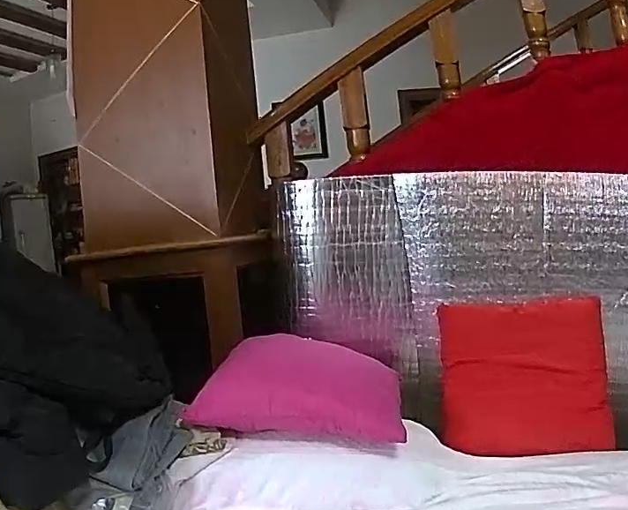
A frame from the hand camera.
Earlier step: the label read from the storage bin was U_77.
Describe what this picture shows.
A pink cushion and a red cushion rest on a white cover in front of a shiny silver sheet, with a pile of dark clothing to the left and a wooden staircase railing behind.
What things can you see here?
There are two cushions, a white cover, dark clothing, a silver reflective sheet, a red cloth, a wooden stair railing, a brown column and a framed picture.
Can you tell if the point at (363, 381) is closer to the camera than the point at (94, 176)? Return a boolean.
true
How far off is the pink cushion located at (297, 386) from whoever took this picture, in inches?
36.5
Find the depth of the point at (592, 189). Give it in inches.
45.4
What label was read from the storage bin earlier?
The label read from the storage bin was U_77.
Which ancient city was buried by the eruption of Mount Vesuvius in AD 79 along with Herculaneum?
Pompeii
